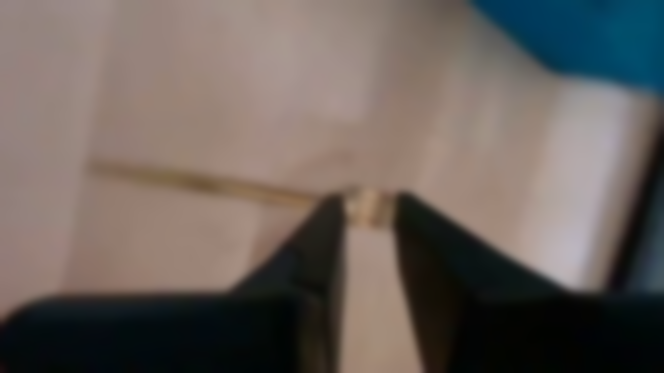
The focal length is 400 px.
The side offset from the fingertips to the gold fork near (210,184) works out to 76 mm left.
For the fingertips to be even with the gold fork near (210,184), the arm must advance 105 mm.
